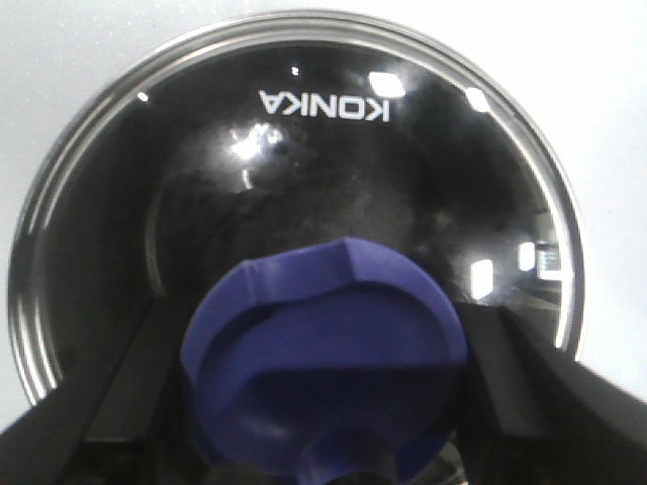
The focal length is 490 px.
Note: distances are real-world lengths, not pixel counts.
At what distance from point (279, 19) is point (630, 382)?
0.248m

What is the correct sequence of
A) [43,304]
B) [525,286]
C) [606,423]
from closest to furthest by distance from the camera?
[606,423] → [43,304] → [525,286]

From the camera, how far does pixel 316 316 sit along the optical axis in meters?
0.087

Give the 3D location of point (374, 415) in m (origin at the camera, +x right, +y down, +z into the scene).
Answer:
(0.009, 0.036, 0.091)

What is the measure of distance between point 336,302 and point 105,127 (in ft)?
0.330

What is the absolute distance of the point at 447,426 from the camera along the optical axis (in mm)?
93

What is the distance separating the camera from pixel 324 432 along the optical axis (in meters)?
0.090

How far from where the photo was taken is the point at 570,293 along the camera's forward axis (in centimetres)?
16.1

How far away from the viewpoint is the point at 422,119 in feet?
0.531

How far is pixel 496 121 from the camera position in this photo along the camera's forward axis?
0.159m

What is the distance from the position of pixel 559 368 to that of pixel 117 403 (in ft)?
0.236

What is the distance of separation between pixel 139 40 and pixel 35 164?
74 millimetres

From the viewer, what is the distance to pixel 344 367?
3.51 inches

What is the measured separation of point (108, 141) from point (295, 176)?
0.057 meters

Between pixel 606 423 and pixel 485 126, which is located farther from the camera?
pixel 485 126

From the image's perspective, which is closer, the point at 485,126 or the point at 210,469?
the point at 210,469

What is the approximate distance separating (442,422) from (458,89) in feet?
0.345

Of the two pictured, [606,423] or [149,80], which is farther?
[149,80]

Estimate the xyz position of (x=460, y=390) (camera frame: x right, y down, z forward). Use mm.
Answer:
(25, 32, 92)

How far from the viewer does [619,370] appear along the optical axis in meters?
0.256

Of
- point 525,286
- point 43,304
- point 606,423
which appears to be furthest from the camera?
point 525,286

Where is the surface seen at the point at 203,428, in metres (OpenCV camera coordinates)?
(-0.021, 0.037, 0.089)

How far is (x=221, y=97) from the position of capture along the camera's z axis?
15.6 centimetres
